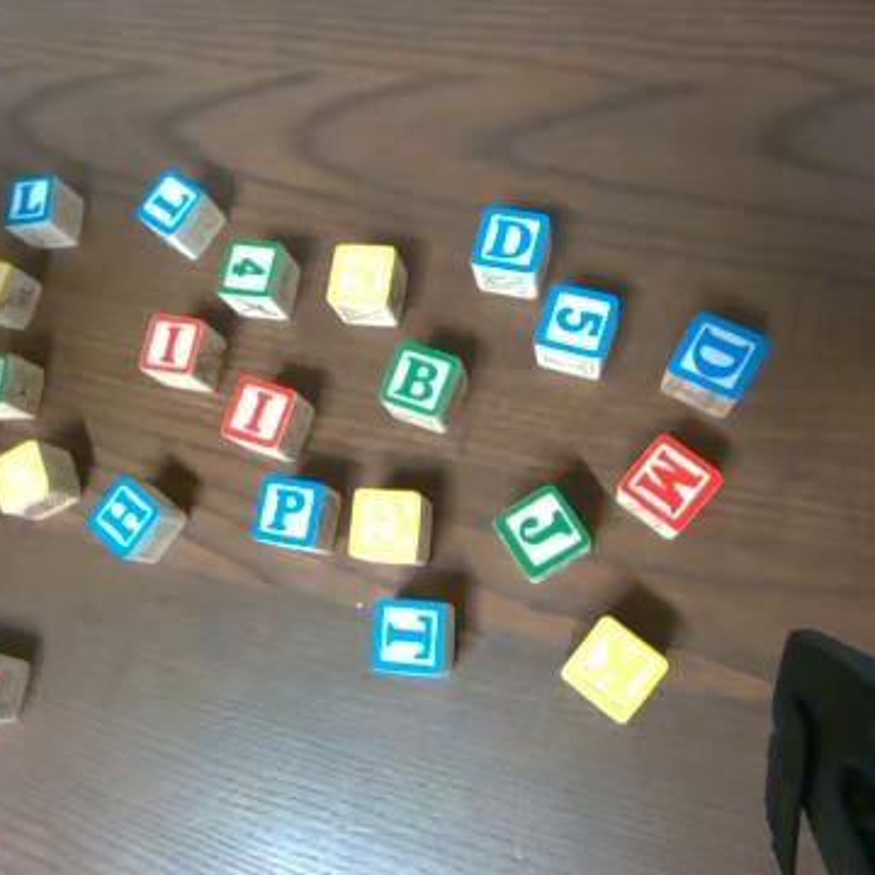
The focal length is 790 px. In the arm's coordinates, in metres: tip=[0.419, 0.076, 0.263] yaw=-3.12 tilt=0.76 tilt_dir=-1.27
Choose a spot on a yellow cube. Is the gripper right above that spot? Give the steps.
Yellow cube: at (616, 669)
Spot straight below the gripper: (508, 690)
Error right in the image ~ 0.044 m
Error up in the image ~ 0.008 m
Image right, in the arm's axes = (cos(yaw), sin(yaw)) = (cos(-3.12), sin(-3.12)) = (-1.000, -0.022)
Image up, in the arm's axes = (-sin(yaw), cos(yaw)) = (0.022, -1.000)
Move = error right * image right + error up * image up = 0.044 * (-1.000, -0.022) + 0.008 * (0.022, -1.000) = (-0.044, -0.009) m
Target = tip + move = (0.419, 0.076) + (-0.044, -0.009) = (0.375, 0.067) m
Length of the move = sqrt((-0.044)**2 + (-0.009)**2) = 0.045 m
Lined up (within 0.02 m)? 0.045 >= 0.02, so no
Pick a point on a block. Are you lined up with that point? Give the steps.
Block: at (720, 353)
Spot straight below the gripper: (508, 690)
Error right in the image ~ 0.096 m
Error up in the image ~ 0.133 m
Image right, in the arm's axes = (cos(yaw), sin(yaw)) = (cos(-3.12), sin(-3.12)) = (-1.000, -0.022)
Image up, in the arm's axes = (-sin(yaw), cos(yaw)) = (0.022, -1.000)
Move = error right * image right + error up * image up = 0.096 * (-1.000, -0.022) + 0.133 * (0.022, -1.000) = (-0.093, -0.135) m
Target = tip + move = (0.419, 0.076) + (-0.093, -0.135) = (0.326, -0.059) m
Length of the move = sqrt((-0.093)**2 + (-0.135)**2) = 0.164 m
Lined up (within 0.02 m)? 0.164 >= 0.02, so no
